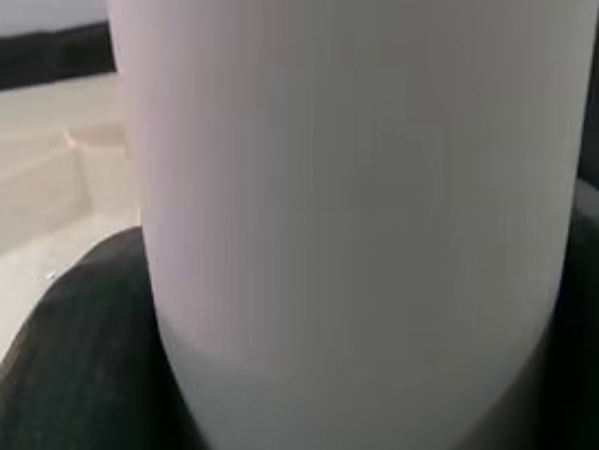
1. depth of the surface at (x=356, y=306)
around 6.2cm
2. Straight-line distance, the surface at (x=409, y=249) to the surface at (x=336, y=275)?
around 0.5cm
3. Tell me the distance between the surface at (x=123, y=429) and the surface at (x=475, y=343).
around 2.6cm
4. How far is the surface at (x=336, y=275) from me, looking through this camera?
around 6.1cm
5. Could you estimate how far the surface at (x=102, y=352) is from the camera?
around 6.7cm
